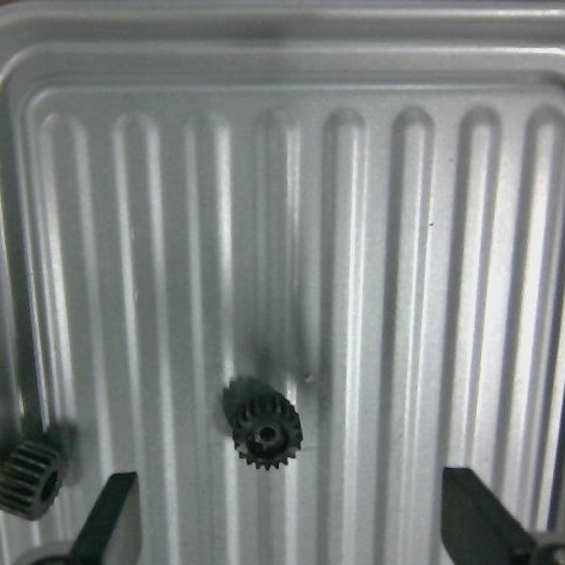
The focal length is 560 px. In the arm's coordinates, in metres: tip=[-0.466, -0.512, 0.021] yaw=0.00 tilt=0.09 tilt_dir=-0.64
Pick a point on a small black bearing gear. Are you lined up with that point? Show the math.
Small black bearing gear: at (263, 419)
Spot straight below the gripper: (282, 468)
Gap right in the image ≈ -0.005 m
Gap up in the image ≈ 0.016 m
Image right, in the arm's axes = (cos(yaw), sin(yaw)) = (cos(0.00), sin(0.00)) = (1.000, 0.000)
Image up, in the arm's axes = (-sin(yaw), cos(yaw)) = (0.000, 1.000)
Move = gap right × image right + gap up × image up = -0.005 × (1.000, 0.000) + 0.016 × (0.000, 1.000) = (-0.005, 0.016) m
New position = tip + move = (-0.466, -0.512) + (-0.005, 0.016) = (-0.471, -0.496) m
Distance to move = √((-0.005)² + 0.016²) = 0.017 m
Lined up (within 0.02 m)? 0.017 < 0.02, so yes
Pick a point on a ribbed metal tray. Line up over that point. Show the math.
Ribbed metal tray: at (359, 206)
Spot straight below the gripper: (282, 468)
Gap right in the image ≈ 0.026 m
Gap up in the image ≈ 0.079 m
Image right, in the arm's axes = (cos(yaw), sin(yaw)) = (cos(0.00), sin(0.00)) = (1.000, 0.000)
Image up, in the arm's axes = (-sin(yaw), cos(yaw)) = (0.000, 1.000)
Move = gap right × image right + gap up × image up = 0.026 × (1.000, 0.000) + 0.079 × (0.000, 1.000) = (0.026, 0.079) m
New position = tip + move = (-0.466, -0.512) + (0.026, 0.079) = (-0.440, -0.433) m
Distance to move = √(0.026² + 0.079²) = 0.083 m
Lined up to begin with (within 0.02 m)? 0.083 ≥ 0.02, so no
